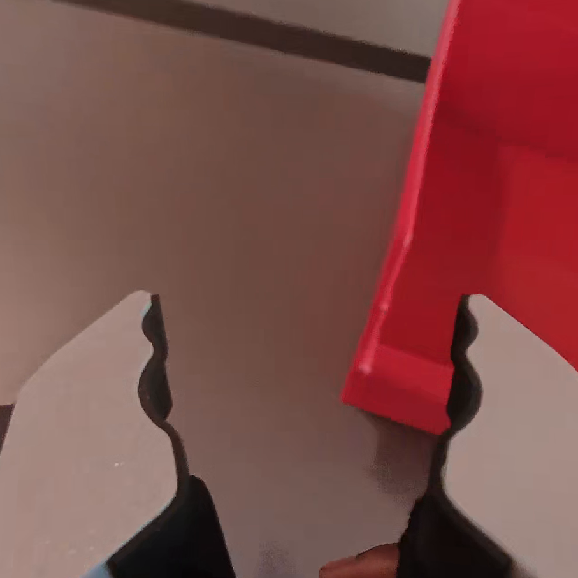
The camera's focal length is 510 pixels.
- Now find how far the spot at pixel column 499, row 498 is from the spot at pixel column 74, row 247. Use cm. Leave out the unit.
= 23.4
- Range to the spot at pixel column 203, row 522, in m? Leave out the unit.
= 0.183
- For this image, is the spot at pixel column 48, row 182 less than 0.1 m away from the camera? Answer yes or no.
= No
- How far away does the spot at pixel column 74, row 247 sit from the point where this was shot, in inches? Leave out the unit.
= 10.1
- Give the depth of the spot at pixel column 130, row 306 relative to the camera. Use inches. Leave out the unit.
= 4.6
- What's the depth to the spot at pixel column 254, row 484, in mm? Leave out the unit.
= 197
